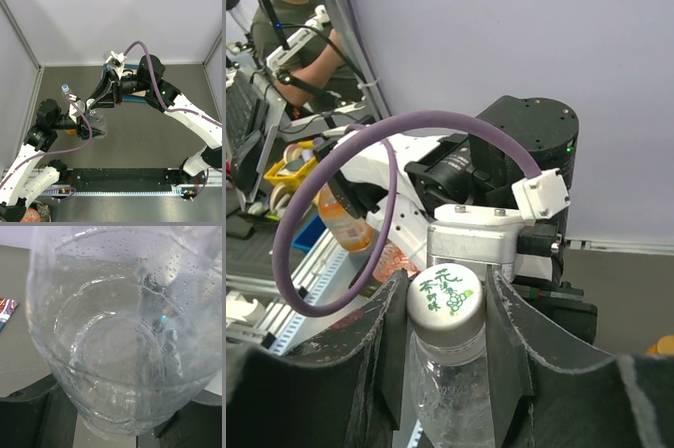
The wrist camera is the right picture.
From the viewpoint of this photo, the spot at (484, 89) is 63.3 cm away.
Between the orange bottle near (339, 221) and the orange cap near (668, 348), the lens is nearest to the orange cap.
The image puts the spot at (504, 32) at a depth of 55.4 cm.
The white cap near (444, 294) sits 13.1 cm from the camera.
The z-distance from the camera to the spot at (461, 165) is 31.0 cm.
The distance from the orange bottle near (339, 221) to the white cap near (444, 294) is 73.8 cm.
In camera coordinates, the spot at (563, 150) has a depth of 21.5 cm.
The spot at (659, 112) appears at a camera distance of 55.7 cm.
